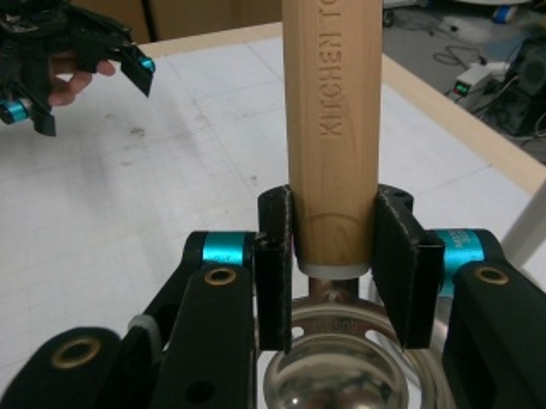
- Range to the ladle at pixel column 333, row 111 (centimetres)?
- 9.0 cm
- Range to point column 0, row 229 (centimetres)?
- 33.7 cm
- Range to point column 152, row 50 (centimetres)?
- 61.1 cm
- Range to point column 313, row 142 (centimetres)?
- 9.3 cm
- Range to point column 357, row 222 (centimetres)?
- 9.7 cm
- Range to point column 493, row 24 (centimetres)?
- 227.1 cm
